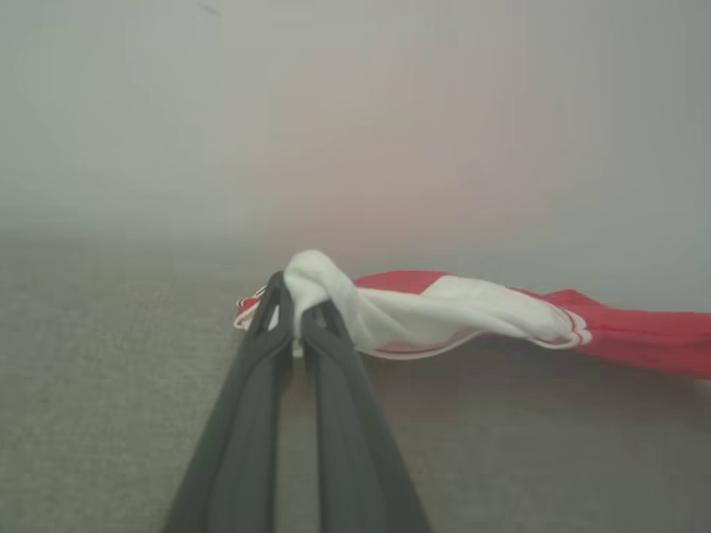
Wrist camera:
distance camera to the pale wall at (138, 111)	13.2 inches
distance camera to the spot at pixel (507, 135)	15.8 inches
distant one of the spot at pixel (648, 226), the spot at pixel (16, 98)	the spot at pixel (648, 226)
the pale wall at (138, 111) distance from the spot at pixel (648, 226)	25.0 inches
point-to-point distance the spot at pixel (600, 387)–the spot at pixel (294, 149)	14.1 inches
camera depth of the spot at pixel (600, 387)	12.9 inches
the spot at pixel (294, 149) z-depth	15.0 inches
